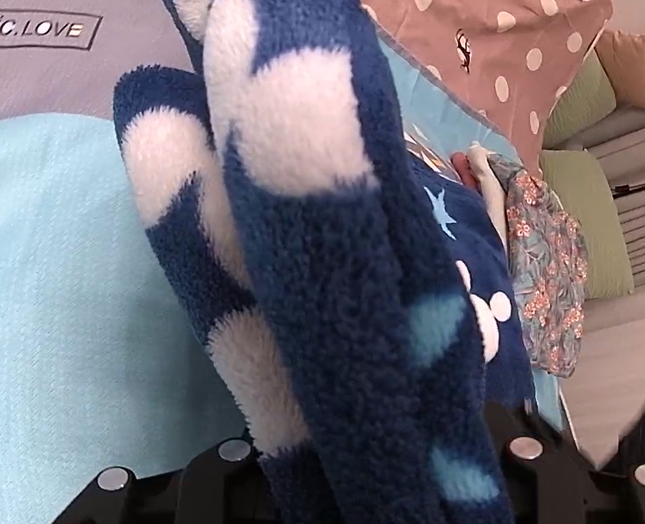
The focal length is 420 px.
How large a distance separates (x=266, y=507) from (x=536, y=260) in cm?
41.7

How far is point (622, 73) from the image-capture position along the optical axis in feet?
3.292

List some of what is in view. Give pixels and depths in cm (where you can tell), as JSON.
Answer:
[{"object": "navy fleece garment", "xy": [320, 243], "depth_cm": 6.0}, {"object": "floral garment", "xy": [549, 264]}]

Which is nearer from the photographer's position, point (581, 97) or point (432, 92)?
point (432, 92)

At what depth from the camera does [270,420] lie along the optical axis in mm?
70

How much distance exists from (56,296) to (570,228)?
1.842ft

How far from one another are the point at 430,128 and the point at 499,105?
1.181 ft

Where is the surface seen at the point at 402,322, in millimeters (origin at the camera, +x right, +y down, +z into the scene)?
(12, 9, 62)

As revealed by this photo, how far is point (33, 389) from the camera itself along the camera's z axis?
14.6cm

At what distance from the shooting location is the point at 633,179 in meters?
1.165

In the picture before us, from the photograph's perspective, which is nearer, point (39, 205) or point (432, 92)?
point (39, 205)

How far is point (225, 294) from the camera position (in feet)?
0.232

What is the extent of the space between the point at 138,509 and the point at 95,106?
0.718 feet

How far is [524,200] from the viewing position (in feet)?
1.445

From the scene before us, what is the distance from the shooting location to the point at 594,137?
128.6 centimetres

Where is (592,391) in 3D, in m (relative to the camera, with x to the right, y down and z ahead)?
(0.902, 0.445, 1.164)

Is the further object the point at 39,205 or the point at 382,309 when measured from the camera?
the point at 39,205

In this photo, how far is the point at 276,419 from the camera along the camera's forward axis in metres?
0.070
